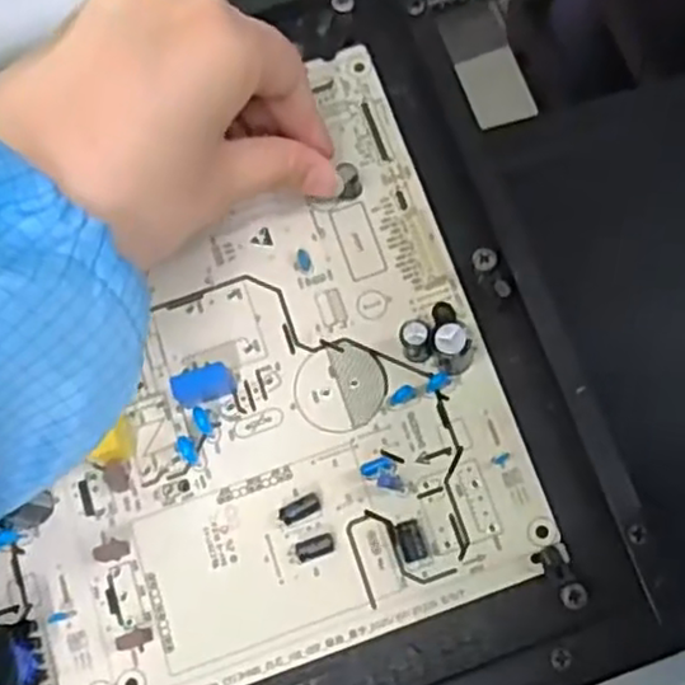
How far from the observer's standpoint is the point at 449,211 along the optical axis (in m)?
0.29

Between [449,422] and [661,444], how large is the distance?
123mm

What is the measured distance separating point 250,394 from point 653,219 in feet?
0.70

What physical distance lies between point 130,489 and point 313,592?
0.07 meters

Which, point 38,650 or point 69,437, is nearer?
point 69,437

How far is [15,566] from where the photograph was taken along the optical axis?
271 millimetres

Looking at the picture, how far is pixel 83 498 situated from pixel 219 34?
0.490ft

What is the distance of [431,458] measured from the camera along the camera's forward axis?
10.41 inches

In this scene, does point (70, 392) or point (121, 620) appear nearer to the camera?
point (70, 392)

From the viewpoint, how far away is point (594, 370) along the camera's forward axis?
36.0 cm

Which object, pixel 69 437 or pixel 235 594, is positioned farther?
pixel 235 594

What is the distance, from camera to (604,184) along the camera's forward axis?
389 mm

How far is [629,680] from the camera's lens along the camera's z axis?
23.3cm

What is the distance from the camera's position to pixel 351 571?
0.26 metres

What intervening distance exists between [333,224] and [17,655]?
0.17 m

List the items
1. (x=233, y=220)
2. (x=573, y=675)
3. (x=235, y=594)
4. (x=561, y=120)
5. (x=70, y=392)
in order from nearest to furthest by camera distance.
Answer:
(x=70, y=392) → (x=573, y=675) → (x=235, y=594) → (x=233, y=220) → (x=561, y=120)

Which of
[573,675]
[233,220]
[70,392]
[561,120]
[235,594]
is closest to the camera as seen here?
[70,392]

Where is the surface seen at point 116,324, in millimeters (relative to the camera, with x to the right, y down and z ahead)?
(-52, -4, 200)

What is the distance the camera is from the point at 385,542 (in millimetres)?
258

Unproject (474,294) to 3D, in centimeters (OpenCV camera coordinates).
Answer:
(4.4, -1.6, 27.8)

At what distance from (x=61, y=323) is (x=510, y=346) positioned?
144 mm

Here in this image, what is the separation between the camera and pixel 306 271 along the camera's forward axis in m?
0.29

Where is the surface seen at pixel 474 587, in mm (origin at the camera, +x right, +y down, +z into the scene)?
(41, 76, 250)
